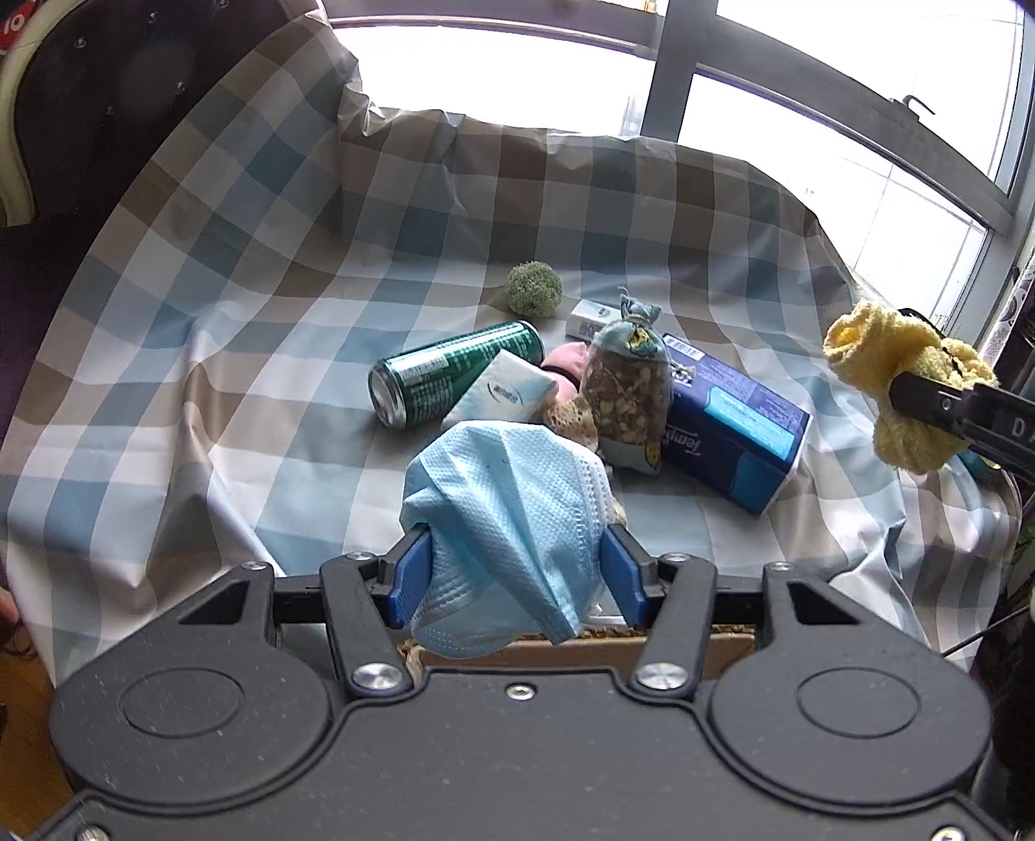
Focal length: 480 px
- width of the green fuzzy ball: 0.06m
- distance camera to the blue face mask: 0.13m
